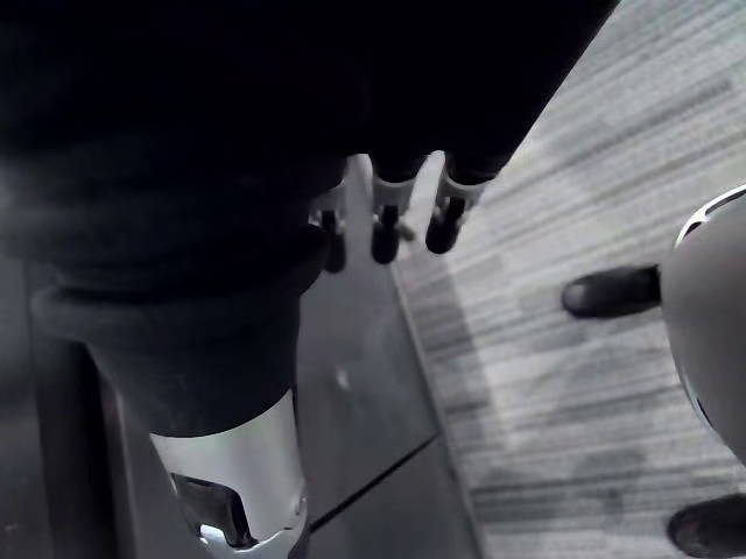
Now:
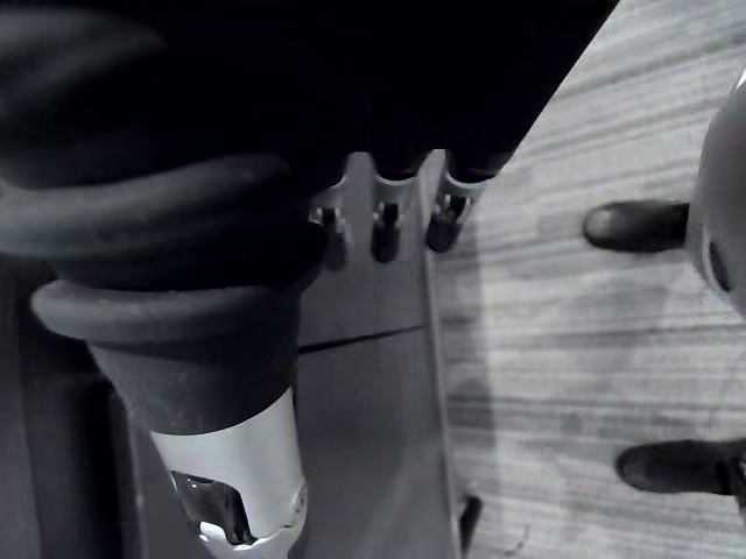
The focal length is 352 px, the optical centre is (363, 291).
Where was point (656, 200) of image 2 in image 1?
[624, 267]
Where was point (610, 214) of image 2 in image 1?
[584, 287]
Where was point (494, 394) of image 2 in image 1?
[523, 481]
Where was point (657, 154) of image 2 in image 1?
[611, 227]
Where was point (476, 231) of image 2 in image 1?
[464, 317]
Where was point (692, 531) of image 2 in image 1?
out of view
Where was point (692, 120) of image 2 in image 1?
[635, 193]
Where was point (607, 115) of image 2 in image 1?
[556, 201]
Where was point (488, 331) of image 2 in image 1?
[500, 414]
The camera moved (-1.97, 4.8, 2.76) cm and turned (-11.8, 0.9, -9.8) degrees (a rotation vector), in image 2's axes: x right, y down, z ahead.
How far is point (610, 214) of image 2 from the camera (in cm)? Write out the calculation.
In image 1: (584, 287)
Lens distortion: small
Without the rotation = (584, 287) rotated by (11.8, -0.9, 9.8) degrees = (583, 252)
Disparity in y = 252 - 214 = 38 px
Pixels from centre = 252 - 291 = -39 px
Depth = (focal length * move down - pixels from centre * move ahead) / disparity = (352 * 4.8 - (-39) * 2.76) / 38 = (1689.6 - (-107.64)) / 38 = 1797.24 / 38 = 47.3 cm
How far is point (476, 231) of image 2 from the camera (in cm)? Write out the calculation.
In image 1: (464, 317)
Lens distortion: small
Without the rotation = (464, 317) rotated by (11.8, -0.9, 9.8) degrees = (458, 261)
Disparity in y = 261 - 231 = 30 px
Pixels from centre = 261 - 291 = -30 px
Depth = (focal length * move down - pixels from centre * move ahead) / disparity = (352 * 4.8 - (-30) * 2.76) / 30 = (1689.6 - (-82.8)) / 30 = 1772.4 / 30 = 59.1 cm
